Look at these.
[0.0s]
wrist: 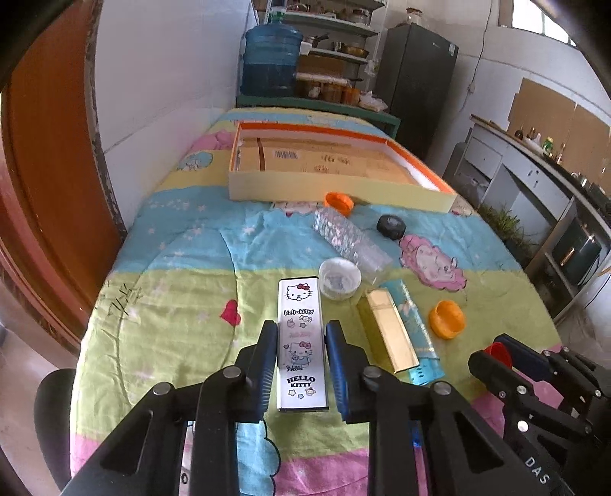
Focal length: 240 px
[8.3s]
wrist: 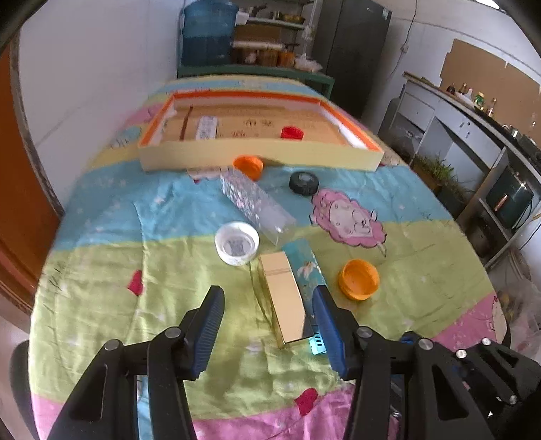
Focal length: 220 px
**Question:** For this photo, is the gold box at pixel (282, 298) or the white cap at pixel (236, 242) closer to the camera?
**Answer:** gold box

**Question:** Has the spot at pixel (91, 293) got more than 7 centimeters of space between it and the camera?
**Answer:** yes

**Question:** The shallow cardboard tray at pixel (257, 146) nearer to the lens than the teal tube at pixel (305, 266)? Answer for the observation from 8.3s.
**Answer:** no

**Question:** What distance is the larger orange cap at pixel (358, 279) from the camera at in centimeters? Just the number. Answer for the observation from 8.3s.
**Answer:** 14.8

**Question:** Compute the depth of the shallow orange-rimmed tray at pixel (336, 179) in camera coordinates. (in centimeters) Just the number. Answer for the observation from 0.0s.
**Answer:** 22.4

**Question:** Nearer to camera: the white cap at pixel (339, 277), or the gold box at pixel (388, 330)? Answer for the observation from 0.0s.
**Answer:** gold box

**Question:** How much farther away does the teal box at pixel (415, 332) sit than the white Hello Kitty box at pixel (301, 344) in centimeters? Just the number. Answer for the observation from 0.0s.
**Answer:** 2.5

